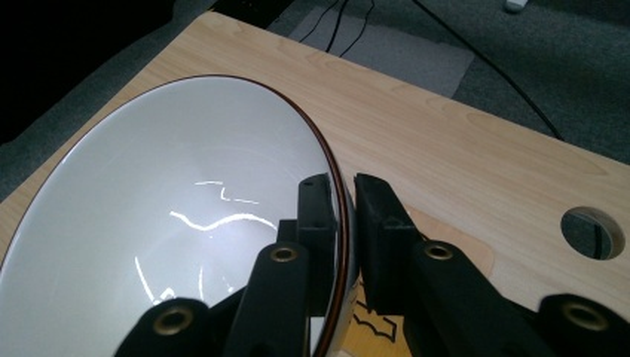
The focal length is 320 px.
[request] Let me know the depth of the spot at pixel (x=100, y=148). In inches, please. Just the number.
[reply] 6.3
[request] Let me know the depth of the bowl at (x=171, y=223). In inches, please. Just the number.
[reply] 6.9
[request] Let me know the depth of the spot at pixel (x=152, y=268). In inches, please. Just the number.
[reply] 6.6
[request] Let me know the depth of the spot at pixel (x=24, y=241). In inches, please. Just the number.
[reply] 5.3
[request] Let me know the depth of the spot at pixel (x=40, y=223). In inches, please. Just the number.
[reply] 5.6
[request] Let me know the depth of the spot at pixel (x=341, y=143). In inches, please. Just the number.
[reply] 14.1
